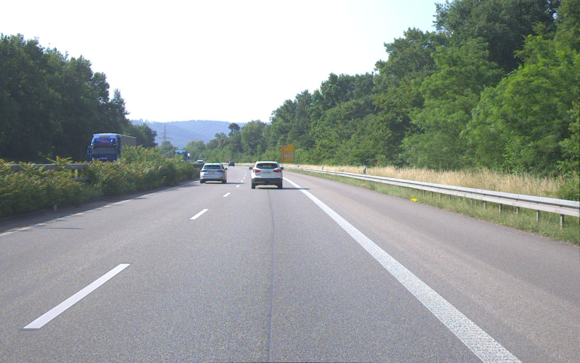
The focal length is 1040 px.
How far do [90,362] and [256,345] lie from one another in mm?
1407

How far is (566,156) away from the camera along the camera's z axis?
50339 millimetres

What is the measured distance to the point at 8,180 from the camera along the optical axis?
1022 inches

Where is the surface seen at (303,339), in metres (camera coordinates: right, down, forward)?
(0.13, 1.39, 8.98)

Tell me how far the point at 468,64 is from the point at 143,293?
206ft

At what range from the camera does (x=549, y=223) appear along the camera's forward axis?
22.8 m

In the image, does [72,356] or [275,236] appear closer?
[72,356]

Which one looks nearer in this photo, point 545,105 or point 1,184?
point 1,184

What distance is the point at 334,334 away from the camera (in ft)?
30.6

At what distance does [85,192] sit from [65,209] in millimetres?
3333

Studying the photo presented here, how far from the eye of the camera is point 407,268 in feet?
49.6

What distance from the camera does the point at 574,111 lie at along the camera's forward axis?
1921 inches

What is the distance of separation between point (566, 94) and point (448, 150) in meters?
15.5

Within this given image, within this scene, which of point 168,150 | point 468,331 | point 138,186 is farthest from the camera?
point 168,150

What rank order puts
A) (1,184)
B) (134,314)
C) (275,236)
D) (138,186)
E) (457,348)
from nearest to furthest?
(457,348)
(134,314)
(275,236)
(1,184)
(138,186)

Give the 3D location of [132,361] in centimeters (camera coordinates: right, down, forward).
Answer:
(-120, 140, 797)

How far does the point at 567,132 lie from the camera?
50.4 metres

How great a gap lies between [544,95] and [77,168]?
2629 cm

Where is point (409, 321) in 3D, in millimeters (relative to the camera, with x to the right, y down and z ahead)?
(1191, 1396, 10143)

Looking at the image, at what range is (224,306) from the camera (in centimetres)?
1104

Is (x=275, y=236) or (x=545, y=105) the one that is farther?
(x=545, y=105)

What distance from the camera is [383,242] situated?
1996 centimetres

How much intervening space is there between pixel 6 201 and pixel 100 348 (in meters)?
17.0
